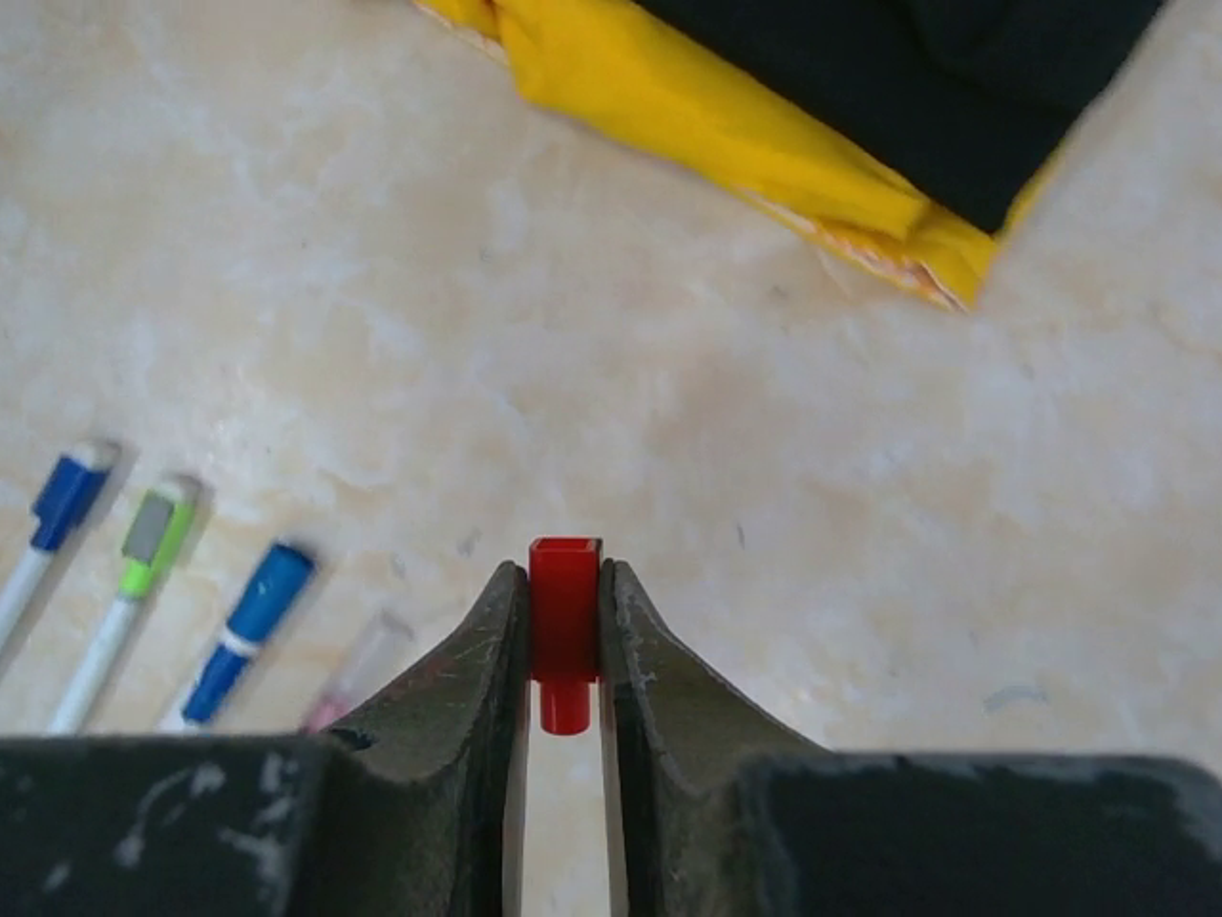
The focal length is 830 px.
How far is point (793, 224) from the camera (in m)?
0.277
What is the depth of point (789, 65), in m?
0.249
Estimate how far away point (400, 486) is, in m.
0.281
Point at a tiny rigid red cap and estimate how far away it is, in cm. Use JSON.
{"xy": [566, 558], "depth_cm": 14.0}
